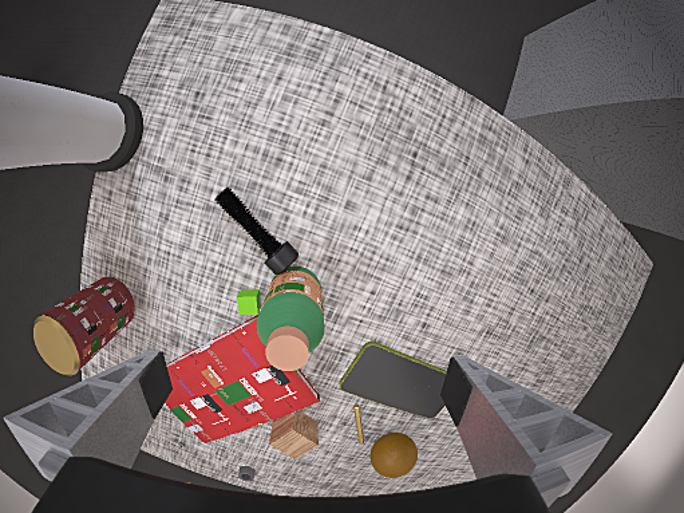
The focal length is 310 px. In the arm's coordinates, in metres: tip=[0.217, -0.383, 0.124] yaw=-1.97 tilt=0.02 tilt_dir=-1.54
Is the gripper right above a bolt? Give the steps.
Bolt: pixel (265, 241)
Going straight down, the gripper lands at: (309, 245)
Offset right in the picture ≈ -0.041 m
Offset up in the picture ≈ 0.008 m
Picture right, in the arm's axes = (cos(yaw), sin(yaw)) = (cos(-1.97), sin(-1.97)) = (-0.389, -0.921)
Picture up, in the arm's axes = (-sin(yaw), cos(yaw)) = (0.921, -0.389)
Move = offset right × picture right + offset up × picture up = -0.041 × (-0.389, -0.921) + 0.008 × (0.921, -0.389) = (0.023, 0.035) m
New position = tip + move = (0.217, -0.383) + (0.023, 0.035) = (0.240, -0.348) m
Length of the move = √(0.023² + 0.035²) = 0.042 m
Lined up (within 0.02 m)? 0.042 ≥ 0.02, so no
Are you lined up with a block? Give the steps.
Block: pixel (249, 302)
Going straight down, the gripper lands at: (309, 245)
Offset right in the picture ≈ -0.060 m
Offset up in the picture ≈ -0.053 m
Picture right, in the arm's axes = (cos(yaw), sin(yaw)) = (cos(-1.97), sin(-1.97)) = (-0.389, -0.921)
Picture up, in the arm's axes = (-sin(yaw), cos(yaw)) = (0.921, -0.389)
Move = offset right × picture right + offset up × picture up = -0.060 × (-0.389, -0.921) + (-0.053) × (0.921, -0.389) = (-0.025, 0.076) m
New position = tip + move = (0.217, -0.383) + (-0.025, 0.076) = (0.192, -0.307) m
Length of the move = √((-0.025)² + 0.076²) = 0.080 m
Lined up (within 0.02 m)? 0.080 ≥ 0.02, so no
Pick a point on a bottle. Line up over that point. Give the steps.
Bottle: pixel (292, 318)
Going straight down, the gripper lands at: (309, 245)
Offset right in the picture ≈ -0.011 m
Offset up in the picture ≈ -0.032 m
Picture right, in the arm's axes = (cos(yaw), sin(yaw)) = (cos(-1.97), sin(-1.97)) = (-0.389, -0.921)
Picture up, in the arm's axes = (-sin(yaw), cos(yaw)) = (0.921, -0.389)
Move = offset right × picture right + offset up × picture up = -0.011 × (-0.389, -0.921) + (-0.032) × (0.921, -0.389) = (-0.025, 0.023) m
New position = tip + move = (0.217, -0.383) + (-0.025, 0.023) = (0.192, -0.360) m
Length of the move = √((-0.025)² + 0.023²) = 0.034 m
Lined up already (within 0.02 m)? 0.034 ≥ 0.02, so no
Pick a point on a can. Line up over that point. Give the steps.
Can: pixel (83, 324)
Going straight down, the gripper lands at: (309, 245)
Offset right in the picture ≈ -0.213 m
Offset up in the picture ≈ -0.052 m
Picture right, in the arm's axes = (cos(yaw), sin(yaw)) = (cos(-1.97), sin(-1.97)) = (-0.389, -0.921)
Picture up, in the arm's axes = (-sin(yaw), cos(yaw)) = (0.921, -0.389)
Move = offset right × picture right + offset up × picture up = -0.213 × (-0.389, -0.921) + (-0.052) × (0.921, -0.389) = (0.035, 0.216) m
New position = tip + move = (0.217, -0.383) + (0.035, 0.216) = (0.252, -0.167) m
Length of the move = √(0.035² + 0.216²) = 0.219 m
Lined up already (within 0.02 m)? 0.219 ≥ 0.02, so no
